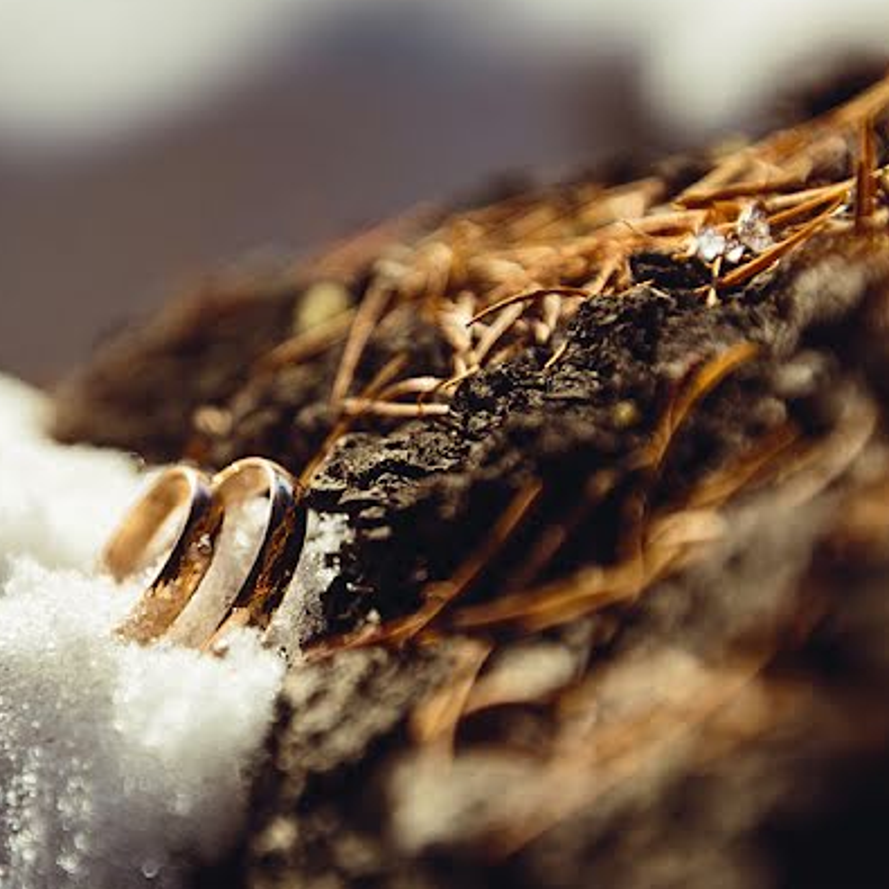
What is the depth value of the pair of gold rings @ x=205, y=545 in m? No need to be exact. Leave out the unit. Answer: 0.13
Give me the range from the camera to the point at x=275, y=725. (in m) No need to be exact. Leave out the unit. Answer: 0.11
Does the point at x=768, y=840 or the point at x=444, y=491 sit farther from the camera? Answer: point at x=444, y=491
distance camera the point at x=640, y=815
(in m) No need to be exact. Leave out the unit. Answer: 0.08
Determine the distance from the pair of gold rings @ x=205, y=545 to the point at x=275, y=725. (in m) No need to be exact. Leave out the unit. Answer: 0.02
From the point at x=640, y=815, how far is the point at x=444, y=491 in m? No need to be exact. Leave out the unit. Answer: 0.04
